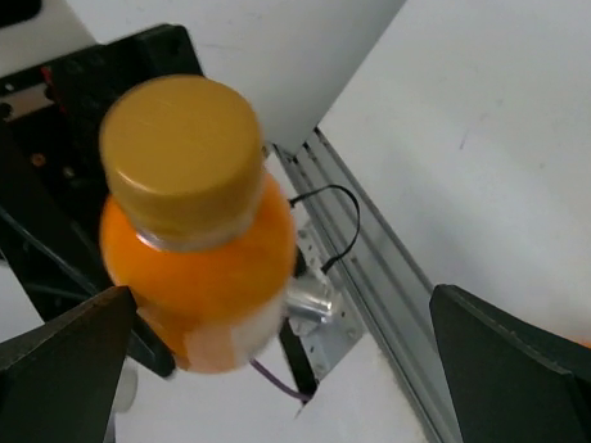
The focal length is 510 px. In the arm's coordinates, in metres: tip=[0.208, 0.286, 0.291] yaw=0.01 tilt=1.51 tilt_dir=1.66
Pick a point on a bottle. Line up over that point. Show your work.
Bottle: at (195, 224)
Where the gripper would land: (279, 297)
Error right in the image ≈ 0.019 m (measured parallel to the ground, though from here the point appears left of the landing spot)
Error up in the image ≈ -0.001 m
Image right, in the arm's axes = (cos(yaw), sin(yaw)) = (cos(0.01), sin(0.01)) = (1.000, 0.010)
Image up, in the arm's axes = (-sin(yaw), cos(yaw)) = (-0.010, 1.000)
Move = error right * image right + error up * image up = 0.019 * (1.000, 0.010) + (-0.001) * (-0.010, 1.000) = (0.019, -0.001) m
New position = tip + move = (0.208, 0.286) + (0.019, -0.001) = (0.227, 0.285) m
Length of the move = sqrt(0.019^2 + (-0.001)^2) = 0.019 m
Already lined up (within 0.02 m)? 0.019 < 0.02, so yes
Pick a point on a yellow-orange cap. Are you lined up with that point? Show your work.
Yellow-orange cap: at (181, 140)
Where the gripper would land: (279, 297)
Error right in the image ≈ 0.028 m (measured parallel to the ground, though from here the point appears left of the landing spot)
Error up in the image ≈ 0.012 m
Image right, in the arm's axes = (cos(yaw), sin(yaw)) = (cos(0.01), sin(0.01)) = (1.000, 0.010)
Image up, in the arm's axes = (-sin(yaw), cos(yaw)) = (-0.010, 1.000)
Move = error right * image right + error up * image up = 0.028 * (1.000, 0.010) + 0.012 * (-0.010, 1.000) = (0.028, 0.012) m
New position = tip + move = (0.208, 0.286) + (0.028, 0.012) = (0.236, 0.298) m
Length of the move = sqrt(0.028^2 + 0.012^2) = 0.030 m
Lined up (within 0.02 m)? 0.030 >= 0.02, so no
